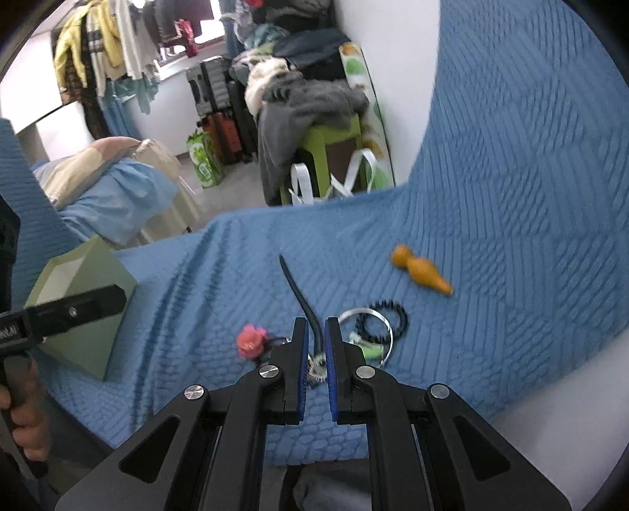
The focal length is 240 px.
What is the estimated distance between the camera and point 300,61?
0.783 metres

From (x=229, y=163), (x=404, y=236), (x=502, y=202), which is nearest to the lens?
(x=502, y=202)

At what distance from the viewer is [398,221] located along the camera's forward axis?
332mm

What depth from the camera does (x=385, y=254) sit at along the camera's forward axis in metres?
0.300

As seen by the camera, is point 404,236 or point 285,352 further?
point 404,236

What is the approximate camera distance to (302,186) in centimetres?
48.6

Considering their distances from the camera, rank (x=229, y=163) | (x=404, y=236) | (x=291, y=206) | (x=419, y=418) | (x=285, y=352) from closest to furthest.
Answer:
1. (x=419, y=418)
2. (x=285, y=352)
3. (x=404, y=236)
4. (x=291, y=206)
5. (x=229, y=163)

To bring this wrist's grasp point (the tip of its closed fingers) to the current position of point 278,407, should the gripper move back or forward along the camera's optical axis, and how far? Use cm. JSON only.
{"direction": "back", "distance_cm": 6.4}

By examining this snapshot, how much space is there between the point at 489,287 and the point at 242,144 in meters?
1.706

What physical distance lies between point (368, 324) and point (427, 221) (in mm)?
158

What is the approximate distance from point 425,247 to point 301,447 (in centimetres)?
26.5

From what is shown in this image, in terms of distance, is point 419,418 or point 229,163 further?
point 229,163

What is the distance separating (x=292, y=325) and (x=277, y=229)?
0.162 meters

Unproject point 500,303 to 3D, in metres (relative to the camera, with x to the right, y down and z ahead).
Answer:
(0.178, 0.039, 0.175)

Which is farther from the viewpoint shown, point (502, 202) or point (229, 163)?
point (229, 163)

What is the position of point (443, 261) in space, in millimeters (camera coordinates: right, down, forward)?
(157, -1, 258)

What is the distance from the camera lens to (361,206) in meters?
0.372

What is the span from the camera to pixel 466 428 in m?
0.047

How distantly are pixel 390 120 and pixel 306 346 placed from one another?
2.614ft

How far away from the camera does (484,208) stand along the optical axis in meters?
0.198

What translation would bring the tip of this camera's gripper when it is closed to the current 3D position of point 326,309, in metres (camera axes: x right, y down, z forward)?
(0.014, 0.014, 0.127)

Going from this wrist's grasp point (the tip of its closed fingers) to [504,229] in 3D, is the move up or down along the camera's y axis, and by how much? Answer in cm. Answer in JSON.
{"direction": "up", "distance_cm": 6.7}

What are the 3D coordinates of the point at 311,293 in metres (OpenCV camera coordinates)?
(-0.001, 0.036, 0.272)

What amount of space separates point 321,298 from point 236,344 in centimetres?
10.7

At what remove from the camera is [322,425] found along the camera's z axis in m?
0.173

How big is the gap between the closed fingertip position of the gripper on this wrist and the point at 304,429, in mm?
116

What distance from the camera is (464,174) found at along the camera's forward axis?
0.223m
